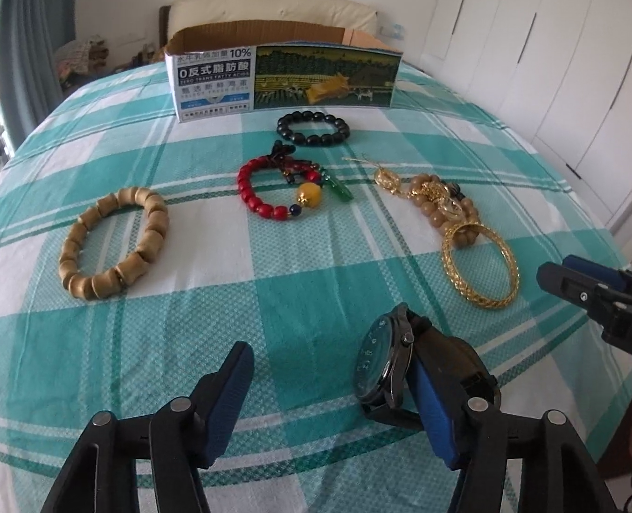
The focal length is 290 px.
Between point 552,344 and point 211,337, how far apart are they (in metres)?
0.216

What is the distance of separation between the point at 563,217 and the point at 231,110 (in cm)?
41.8

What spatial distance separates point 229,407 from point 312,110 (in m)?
0.321

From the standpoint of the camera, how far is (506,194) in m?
0.257

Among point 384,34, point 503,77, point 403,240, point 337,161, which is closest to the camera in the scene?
point 403,240

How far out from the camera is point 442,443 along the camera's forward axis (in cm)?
6.2

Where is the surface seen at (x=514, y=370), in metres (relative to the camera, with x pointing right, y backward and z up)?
(0.117, -0.130, -0.065)

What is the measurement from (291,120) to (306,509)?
30.9 centimetres

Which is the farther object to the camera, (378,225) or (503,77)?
(503,77)

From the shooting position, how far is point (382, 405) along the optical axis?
0.096 m

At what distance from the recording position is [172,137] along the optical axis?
24.7 cm

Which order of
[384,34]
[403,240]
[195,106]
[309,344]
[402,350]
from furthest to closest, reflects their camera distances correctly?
1. [384,34]
2. [195,106]
3. [403,240]
4. [309,344]
5. [402,350]

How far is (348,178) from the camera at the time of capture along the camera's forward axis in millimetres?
225

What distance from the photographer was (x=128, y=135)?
24.8 centimetres

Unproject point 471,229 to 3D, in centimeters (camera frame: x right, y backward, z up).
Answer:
(11.4, -19.0, 2.1)

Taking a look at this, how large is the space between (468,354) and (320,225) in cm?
11.7

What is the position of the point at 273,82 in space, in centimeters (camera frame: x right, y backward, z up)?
(-4.8, -27.4, 19.2)

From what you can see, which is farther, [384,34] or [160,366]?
[384,34]

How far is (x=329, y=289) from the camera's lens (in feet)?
0.507

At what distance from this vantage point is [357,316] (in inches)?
5.73

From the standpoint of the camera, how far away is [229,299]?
0.467 feet

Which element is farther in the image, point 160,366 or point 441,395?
point 160,366
